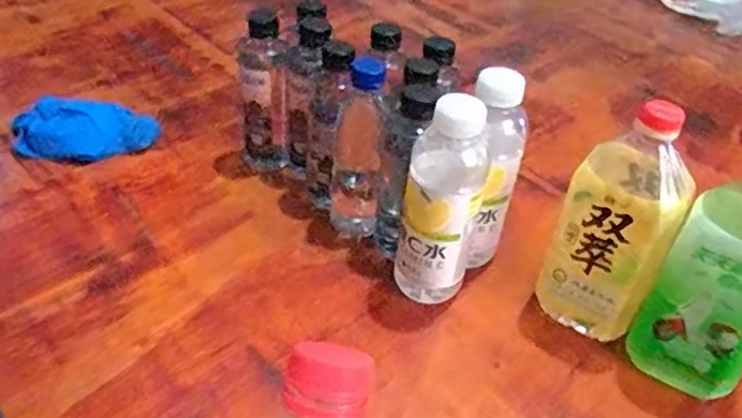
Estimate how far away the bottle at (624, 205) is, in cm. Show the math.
Endpoints: (675, 104), (564, 325)
True size ≈ 21.2 cm
Size in pixels = sqrt((675 - 564)^2 + (325 - 104)^2) = 247 px
Focal length ≈ 640 px
Depth = focal length * true size / size in pixels = 640 * 21.2 / 247 = 54.9 cm
